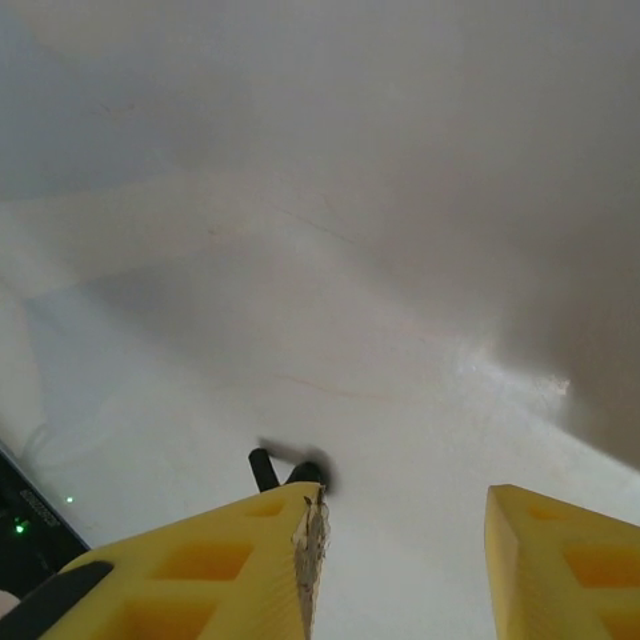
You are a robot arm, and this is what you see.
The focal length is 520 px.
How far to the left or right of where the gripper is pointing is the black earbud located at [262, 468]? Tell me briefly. Close to 4.4 cm left.
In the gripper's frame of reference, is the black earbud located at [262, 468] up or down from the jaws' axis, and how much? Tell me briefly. It's 4.1 cm down in the gripper's frame.
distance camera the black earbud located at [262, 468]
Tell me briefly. It's about 16.1 cm away.
